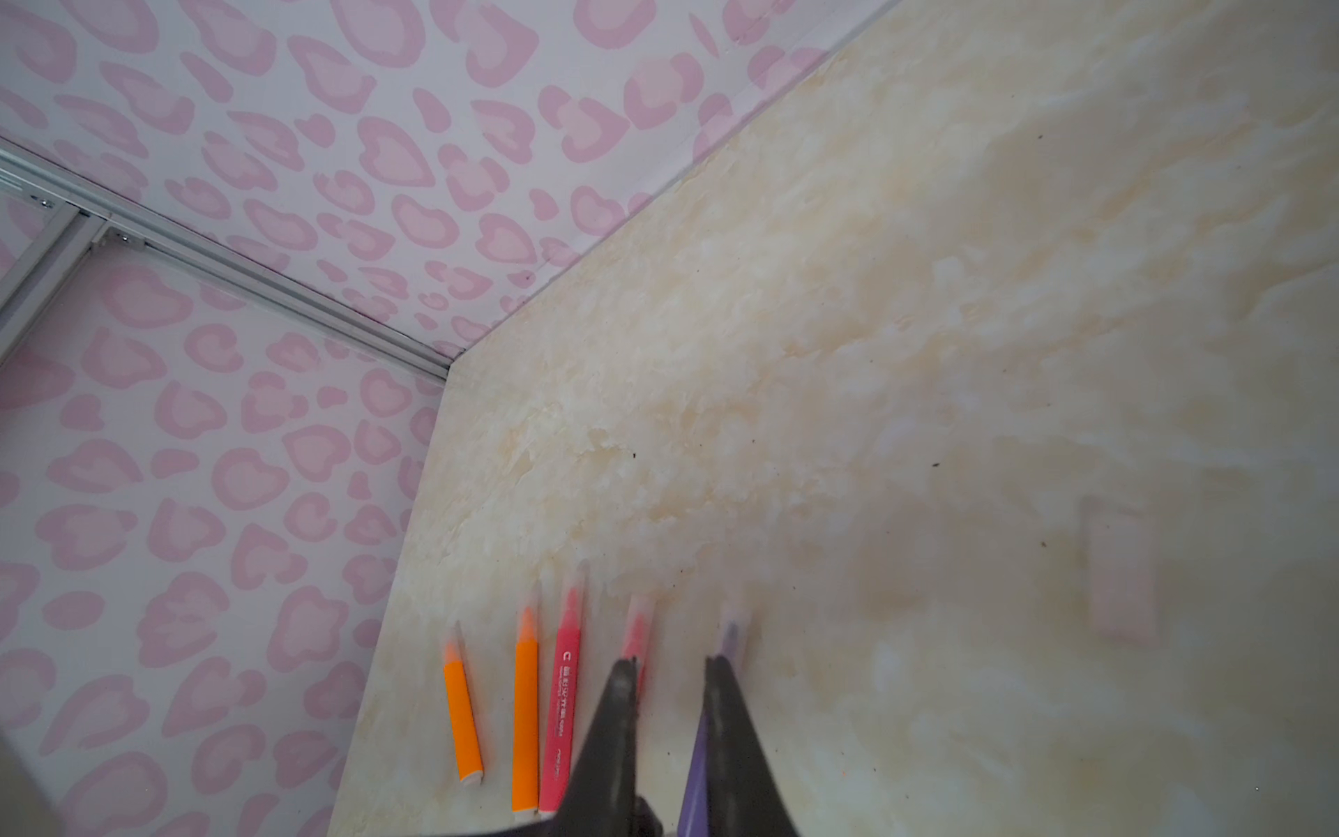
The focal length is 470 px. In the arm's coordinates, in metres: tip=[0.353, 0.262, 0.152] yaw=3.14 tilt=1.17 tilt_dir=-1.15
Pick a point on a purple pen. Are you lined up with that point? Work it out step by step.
Purple pen: at (732, 617)
Going straight down, the gripper lands at: (916, 698)
Gap right in the picture ≈ -0.083 m
Gap up in the picture ≈ 0.037 m
Picture right, in the arm's axes = (cos(yaw), sin(yaw)) = (cos(3.14), sin(3.14)) = (-1.000, 0.002)
Picture up, in the arm's axes = (-sin(yaw), cos(yaw)) = (-0.002, -1.000)
Move = gap right × picture right + gap up × picture up = -0.083 × (-1.000, 0.002) + 0.037 × (-0.002, -1.000) = (0.083, -0.037) m
Target = tip + move = (0.353, 0.262) + (0.083, -0.037) = (0.436, 0.225) m
Distance to move = √(0.083² + (-0.037)²) = 0.091 m
Lined up (within 0.02 m)? 0.091 ≥ 0.02, so no
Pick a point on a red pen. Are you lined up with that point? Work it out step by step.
Red pen: at (560, 754)
Going straight down, the gripper lands at: (916, 698)
Gap right in the picture ≈ -0.214 m
Gap up in the picture ≈ -0.024 m
Picture right, in the arm's axes = (cos(yaw), sin(yaw)) = (cos(3.14), sin(3.14)) = (-1.000, 0.002)
Picture up, in the arm's axes = (-sin(yaw), cos(yaw)) = (-0.002, -1.000)
Move = gap right × picture right + gap up × picture up = -0.214 × (-1.000, 0.002) + (-0.024) × (-0.002, -1.000) = (0.214, 0.024) m
Target = tip + move = (0.353, 0.262) + (0.214, 0.024) = (0.567, 0.286) m
Distance to move = √(0.214² + 0.024²) = 0.215 m
Lined up (within 0.02 m)? 0.215 ≥ 0.02, so no
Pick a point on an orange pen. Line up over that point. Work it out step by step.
Orange pen: at (453, 660)
Going straight down, the gripper lands at: (916, 698)
Gap right in the picture ≈ -0.372 m
Gap up in the picture ≈ 0.034 m
Picture right, in the arm's axes = (cos(yaw), sin(yaw)) = (cos(3.14), sin(3.14)) = (-1.000, 0.002)
Picture up, in the arm's axes = (-sin(yaw), cos(yaw)) = (-0.002, -1.000)
Move = gap right × picture right + gap up × picture up = -0.372 × (-1.000, 0.002) + 0.034 × (-0.002, -1.000) = (0.372, -0.035) m
Target = tip + move = (0.353, 0.262) + (0.372, -0.035) = (0.725, 0.227) m
Distance to move = √(0.372² + (-0.035)²) = 0.374 m
Lined up before the move (within 0.02 m)? 0.374 ≥ 0.02, so no
